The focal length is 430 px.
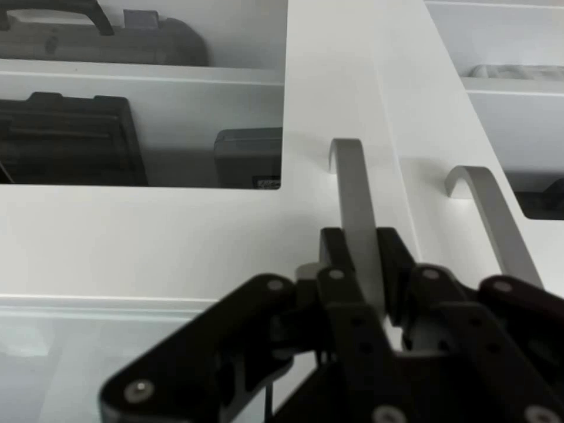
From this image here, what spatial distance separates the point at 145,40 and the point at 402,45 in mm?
323

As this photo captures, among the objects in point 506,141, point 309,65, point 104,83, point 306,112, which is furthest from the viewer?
point 506,141

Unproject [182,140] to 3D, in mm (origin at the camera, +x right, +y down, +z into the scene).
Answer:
(-105, -75, 454)

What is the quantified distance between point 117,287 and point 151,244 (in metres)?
0.02

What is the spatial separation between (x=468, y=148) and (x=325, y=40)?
0.14 meters

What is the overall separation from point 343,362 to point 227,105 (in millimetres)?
369

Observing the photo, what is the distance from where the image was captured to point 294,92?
28.2 centimetres

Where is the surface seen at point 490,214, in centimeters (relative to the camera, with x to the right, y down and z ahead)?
(9.5, 0.1, 19.6)

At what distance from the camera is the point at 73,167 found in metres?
0.42

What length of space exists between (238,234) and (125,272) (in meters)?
0.05

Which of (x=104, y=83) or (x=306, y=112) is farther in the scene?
(x=104, y=83)

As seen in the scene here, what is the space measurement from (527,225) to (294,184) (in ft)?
0.39

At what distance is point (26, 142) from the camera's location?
15.83 inches

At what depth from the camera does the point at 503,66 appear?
1.993 ft

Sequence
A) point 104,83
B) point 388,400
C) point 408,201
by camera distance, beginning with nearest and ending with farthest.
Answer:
point 388,400 → point 408,201 → point 104,83

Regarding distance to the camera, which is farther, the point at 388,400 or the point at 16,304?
the point at 16,304

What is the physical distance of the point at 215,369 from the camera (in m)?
0.09

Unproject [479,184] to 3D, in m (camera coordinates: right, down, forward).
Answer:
(0.096, -0.013, 0.211)

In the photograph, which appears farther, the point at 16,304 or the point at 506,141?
the point at 506,141

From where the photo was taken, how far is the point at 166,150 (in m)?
0.46

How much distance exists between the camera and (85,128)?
1.293ft

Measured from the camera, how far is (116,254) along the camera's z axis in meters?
0.18

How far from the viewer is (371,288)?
0.15 metres
